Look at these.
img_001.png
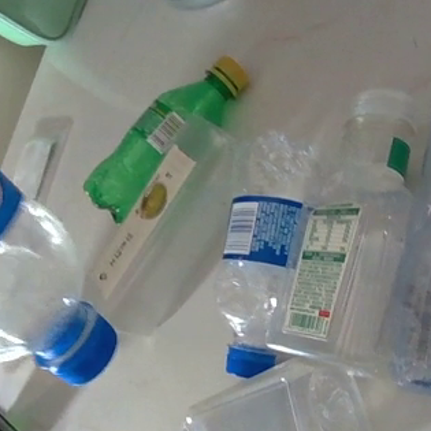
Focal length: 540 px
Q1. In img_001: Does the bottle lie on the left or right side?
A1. left

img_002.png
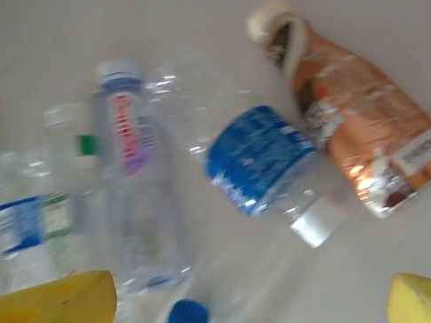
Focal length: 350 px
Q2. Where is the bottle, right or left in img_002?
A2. left

